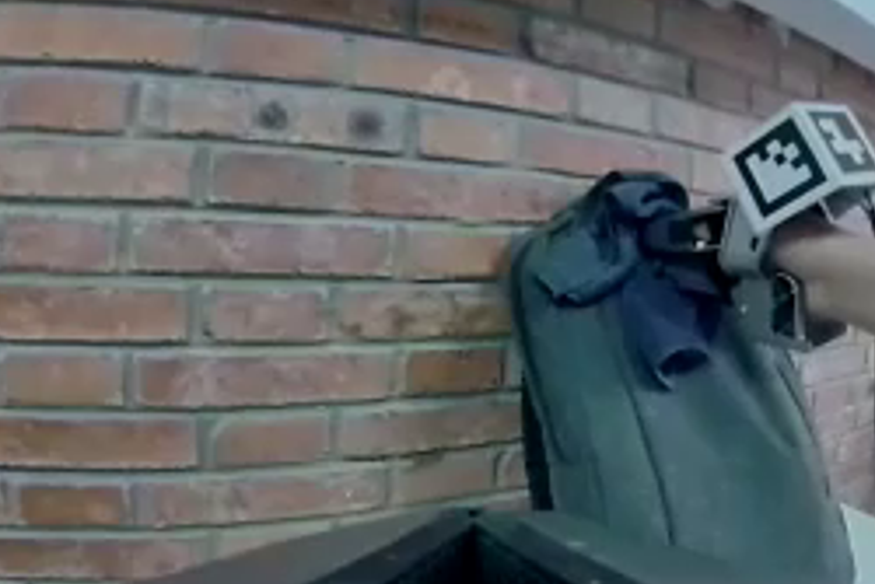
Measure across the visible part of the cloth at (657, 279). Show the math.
Real span ≈ 16.4 cm
Opposite edges: (578, 207), (715, 331)
Span in the image = √((715 − 578)² + (331 − 207)²) = 185 px
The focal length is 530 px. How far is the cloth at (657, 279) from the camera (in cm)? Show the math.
Distance from the camera = focal length × real span ÷ span in the image = 530 × 16.4 ÷ 185 = 47.0 cm
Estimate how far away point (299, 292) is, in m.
0.456
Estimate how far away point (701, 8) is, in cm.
61.7
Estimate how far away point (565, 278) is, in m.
0.438
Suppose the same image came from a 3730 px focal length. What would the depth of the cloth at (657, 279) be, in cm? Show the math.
Distance from the camera = focal length × real span ÷ span in the image = 3730 × 16.4 ÷ 185 = 330.7 cm
